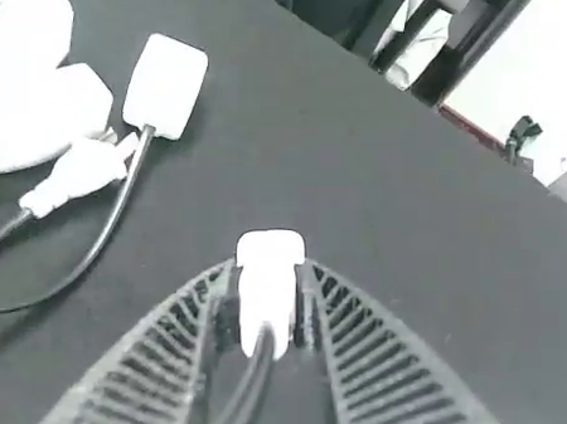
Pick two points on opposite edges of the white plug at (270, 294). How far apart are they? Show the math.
Actual span ≈ 1.2 cm
Opposite edges: (238, 294), (295, 294)
Span in the image = 295 - 238 = 57 px
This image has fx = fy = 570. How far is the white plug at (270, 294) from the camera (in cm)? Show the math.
Distance = focal length * actual span / span in the image = 570 * 1.2 / 57 = 12.0 cm
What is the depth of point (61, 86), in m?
0.23
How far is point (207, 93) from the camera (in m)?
0.31
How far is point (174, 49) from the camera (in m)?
0.28
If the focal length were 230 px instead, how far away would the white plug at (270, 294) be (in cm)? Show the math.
Distance = focal length * actual span / span in the image = 230 * 1.2 / 57 = 4.8 cm
